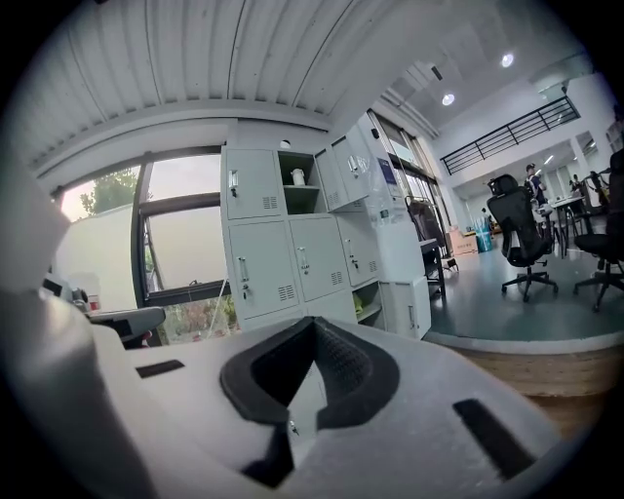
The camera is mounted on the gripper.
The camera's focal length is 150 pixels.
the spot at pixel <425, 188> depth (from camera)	327 centimetres
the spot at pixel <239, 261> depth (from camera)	61 centimetres
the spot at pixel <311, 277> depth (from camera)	74 centimetres
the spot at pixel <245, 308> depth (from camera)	58 centimetres
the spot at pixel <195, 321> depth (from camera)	106 centimetres
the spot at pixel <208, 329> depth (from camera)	110 centimetres
